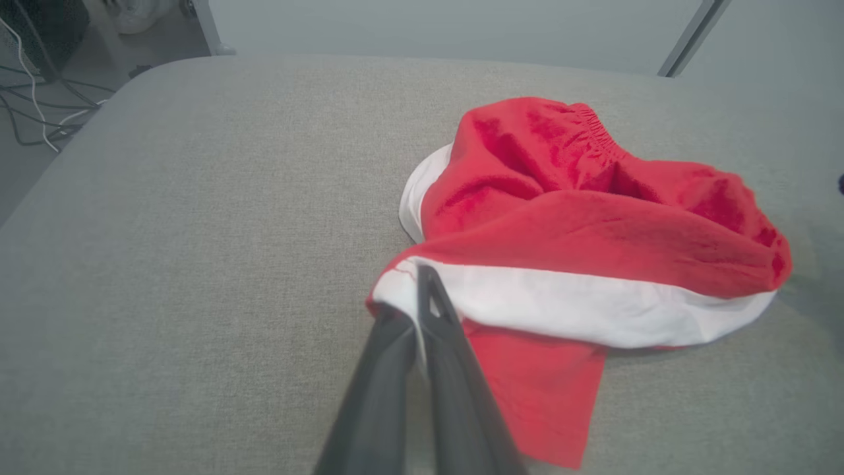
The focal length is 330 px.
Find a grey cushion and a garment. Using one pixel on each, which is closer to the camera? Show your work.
Grey cushion: pixel (203, 236), depth ≈ 21.2 cm
Garment: pixel (596, 248), depth ≈ 15.7 cm
Compare the depths: 15.7 < 21.2
Closer to the camera: garment
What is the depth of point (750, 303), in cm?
18.6
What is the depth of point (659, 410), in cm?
18.1
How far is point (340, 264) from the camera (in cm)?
20.7
